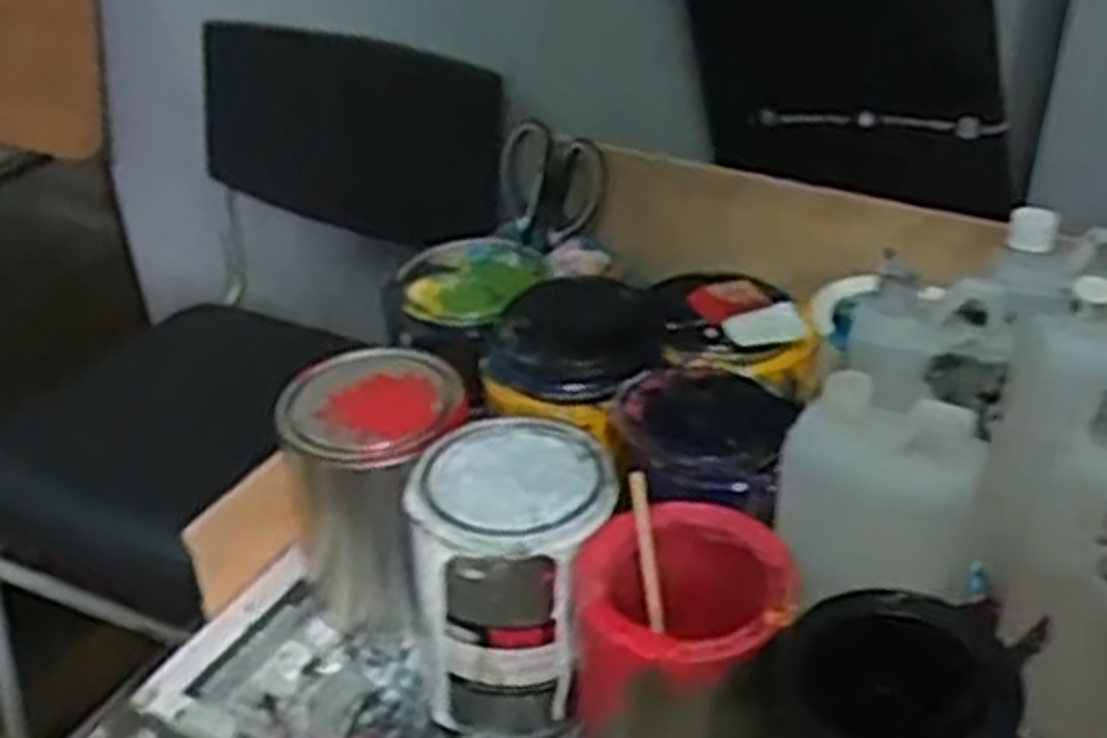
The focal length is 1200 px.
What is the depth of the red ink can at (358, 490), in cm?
75.2
